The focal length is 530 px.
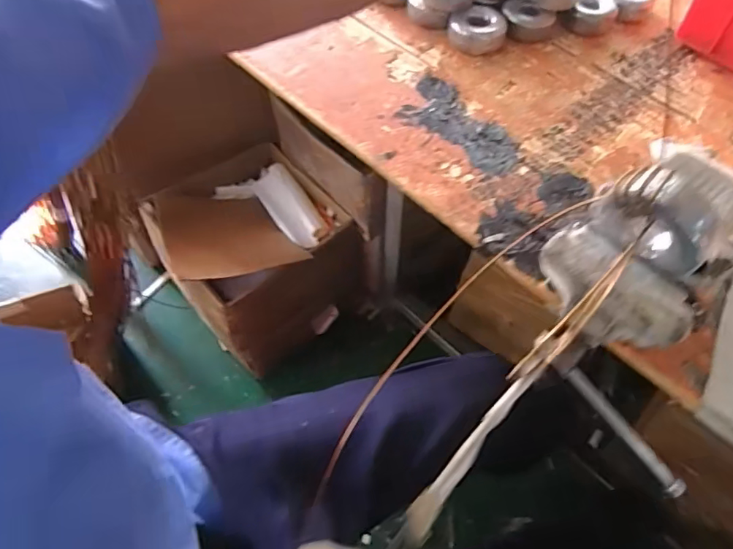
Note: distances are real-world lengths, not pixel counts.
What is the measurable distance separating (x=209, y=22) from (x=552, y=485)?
1063 millimetres

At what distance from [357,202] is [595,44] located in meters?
0.470

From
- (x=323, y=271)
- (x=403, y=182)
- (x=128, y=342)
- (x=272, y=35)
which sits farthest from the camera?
(x=128, y=342)

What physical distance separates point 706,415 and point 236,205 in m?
0.967

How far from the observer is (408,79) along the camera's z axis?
25.57 inches

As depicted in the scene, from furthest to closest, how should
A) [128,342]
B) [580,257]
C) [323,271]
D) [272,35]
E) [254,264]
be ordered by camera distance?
[128,342]
[323,271]
[254,264]
[580,257]
[272,35]

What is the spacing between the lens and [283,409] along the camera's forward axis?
57.6 cm

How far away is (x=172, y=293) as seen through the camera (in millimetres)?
1372

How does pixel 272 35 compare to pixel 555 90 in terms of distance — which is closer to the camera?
pixel 272 35

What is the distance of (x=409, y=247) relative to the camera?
51.12 inches

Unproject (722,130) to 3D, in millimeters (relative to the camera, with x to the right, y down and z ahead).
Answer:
(428, -174, 601)

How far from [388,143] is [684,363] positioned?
37.0 centimetres

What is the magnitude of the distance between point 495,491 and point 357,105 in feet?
2.729

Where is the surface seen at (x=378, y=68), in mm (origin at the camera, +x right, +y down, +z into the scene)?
(16, -263, 664)

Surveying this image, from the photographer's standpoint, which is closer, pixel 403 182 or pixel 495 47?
pixel 403 182

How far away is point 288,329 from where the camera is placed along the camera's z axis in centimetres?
112.5

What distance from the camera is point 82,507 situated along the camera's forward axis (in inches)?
11.80

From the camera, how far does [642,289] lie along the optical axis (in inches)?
13.54

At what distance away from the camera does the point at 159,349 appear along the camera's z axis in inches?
48.90

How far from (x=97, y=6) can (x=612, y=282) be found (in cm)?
33.5

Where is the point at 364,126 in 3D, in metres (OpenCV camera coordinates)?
(-0.002, -0.173, 0.611)

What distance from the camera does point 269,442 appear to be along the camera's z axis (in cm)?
53.1

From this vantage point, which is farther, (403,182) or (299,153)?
(299,153)
